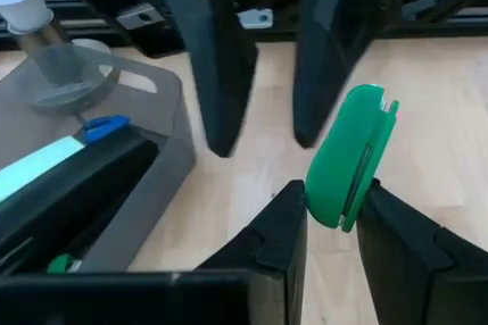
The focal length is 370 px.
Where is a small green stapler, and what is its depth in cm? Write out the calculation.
Position in the image: (348, 157)
Edge pixels: (319, 221), (379, 85)
Size in pixels = sqrt((379 - 319)^2 + (221 - 85)^2) = 149 px
Real size: about 3.8 cm
Depth = focal length * real size / size in pixels = 370 * 3.8 / 149 = 9.4 cm
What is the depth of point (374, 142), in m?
0.094
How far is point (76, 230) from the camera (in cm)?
25.3
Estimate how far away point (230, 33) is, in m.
0.150
